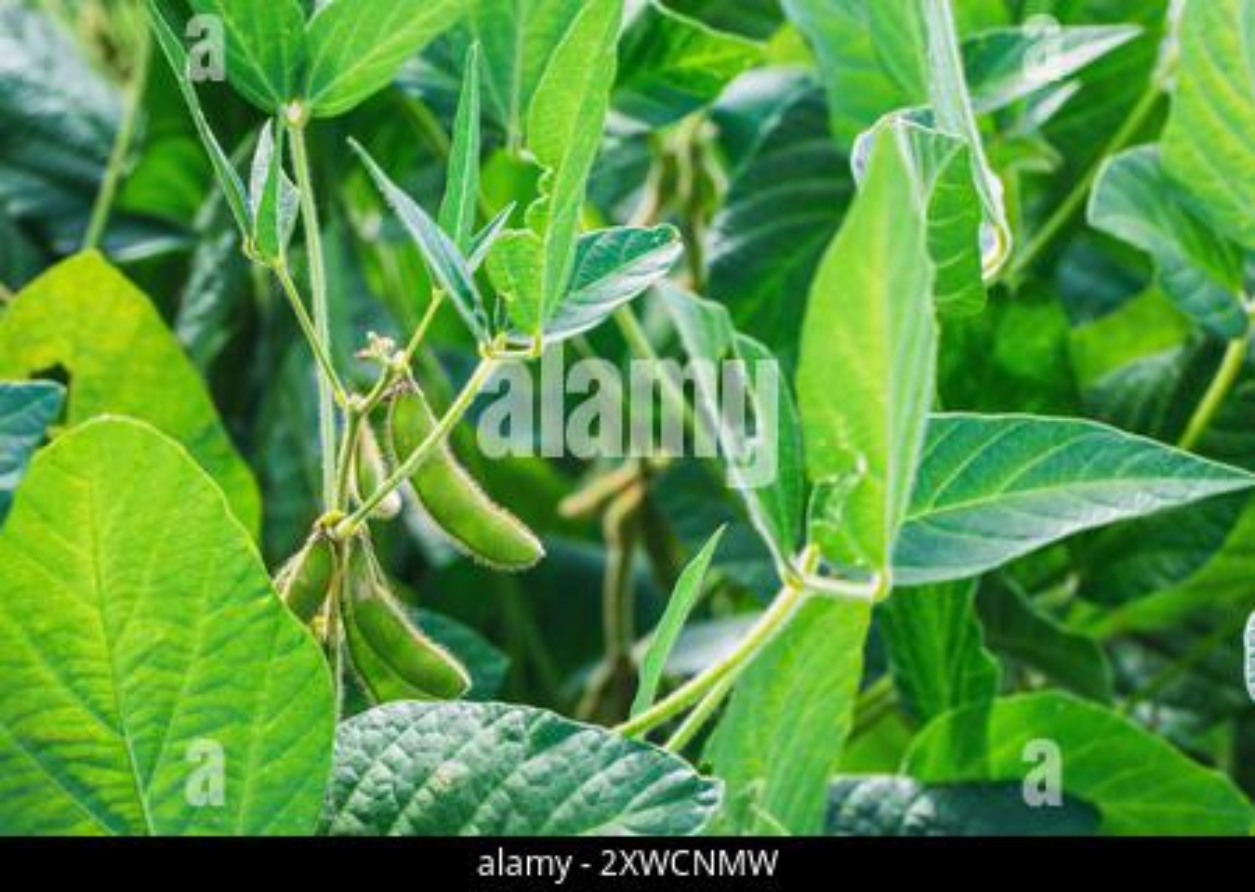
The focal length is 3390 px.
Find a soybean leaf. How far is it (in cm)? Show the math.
Position in the image: (871, 358)
Edge pixels: (860, 564), (888, 129)
Apparent span = √((888 − 860)² + (564 − 129)²) = 436 px
Real span ≈ 8.6 cm
Depth = focal length × real span / apparent span = 3390 × 8.6 / 436 = 66.9 cm
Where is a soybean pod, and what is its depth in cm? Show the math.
Position in the image: (458, 491)
Edge pixels: (391, 405), (517, 570)
Apparent span = √((517 − 391)² + (570 − 405)²) = 208 px
Real span ≈ 4.9 cm
Depth = focal length × real span / apparent span = 3390 × 4.9 / 208 = 79.9 cm
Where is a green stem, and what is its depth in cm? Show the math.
Position in the image: (316, 299)
Edge pixels: (299, 115), (333, 505)
Apparent span = √((333 − 299)² + (505 − 115)²) = 391 px
Real span ≈ 8.9 cm
Depth = focal length × real span / apparent span = 3390 × 8.9 / 391 = 77.2 cm
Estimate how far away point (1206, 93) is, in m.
0.883
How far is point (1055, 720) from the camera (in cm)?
94.2
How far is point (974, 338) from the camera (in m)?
1.027
